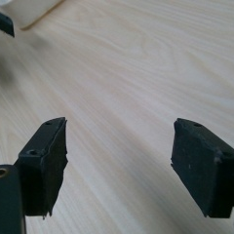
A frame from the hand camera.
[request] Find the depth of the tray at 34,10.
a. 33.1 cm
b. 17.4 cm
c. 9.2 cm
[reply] a. 33.1 cm
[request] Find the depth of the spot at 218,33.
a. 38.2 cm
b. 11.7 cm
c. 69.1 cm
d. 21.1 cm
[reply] d. 21.1 cm
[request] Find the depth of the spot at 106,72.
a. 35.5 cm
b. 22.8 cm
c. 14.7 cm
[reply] b. 22.8 cm
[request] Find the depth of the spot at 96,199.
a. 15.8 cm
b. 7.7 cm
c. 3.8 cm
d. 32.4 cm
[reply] a. 15.8 cm
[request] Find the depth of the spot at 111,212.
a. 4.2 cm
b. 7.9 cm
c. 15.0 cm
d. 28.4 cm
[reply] c. 15.0 cm
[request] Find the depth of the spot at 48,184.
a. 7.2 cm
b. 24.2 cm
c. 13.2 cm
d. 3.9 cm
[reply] a. 7.2 cm
